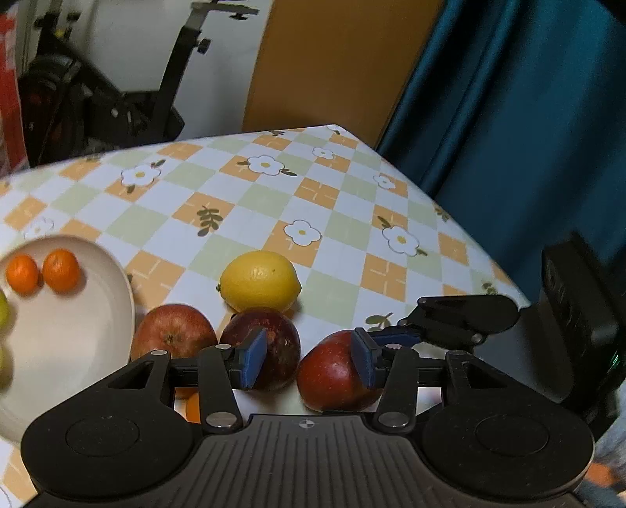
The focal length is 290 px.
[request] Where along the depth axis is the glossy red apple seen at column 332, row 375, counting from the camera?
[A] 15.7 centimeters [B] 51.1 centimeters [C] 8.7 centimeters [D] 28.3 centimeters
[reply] A
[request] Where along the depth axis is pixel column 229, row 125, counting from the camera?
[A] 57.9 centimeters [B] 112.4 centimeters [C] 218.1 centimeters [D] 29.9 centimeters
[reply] B
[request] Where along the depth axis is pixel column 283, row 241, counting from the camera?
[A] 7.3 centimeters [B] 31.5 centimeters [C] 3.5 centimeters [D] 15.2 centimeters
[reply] B
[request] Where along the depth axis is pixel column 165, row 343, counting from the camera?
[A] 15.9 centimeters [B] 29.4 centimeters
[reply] A
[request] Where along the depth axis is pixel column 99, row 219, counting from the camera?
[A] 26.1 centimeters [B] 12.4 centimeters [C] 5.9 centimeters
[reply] A
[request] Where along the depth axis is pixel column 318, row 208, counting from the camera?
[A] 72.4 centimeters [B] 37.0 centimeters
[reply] B
